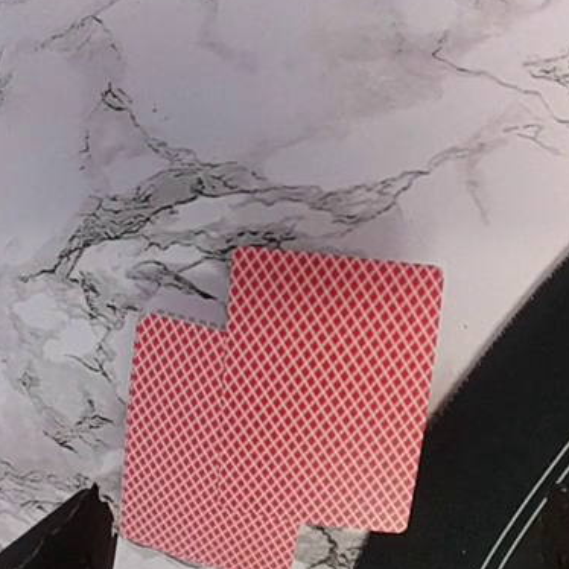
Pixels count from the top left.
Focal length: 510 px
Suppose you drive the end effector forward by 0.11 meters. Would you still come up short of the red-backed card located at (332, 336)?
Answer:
no
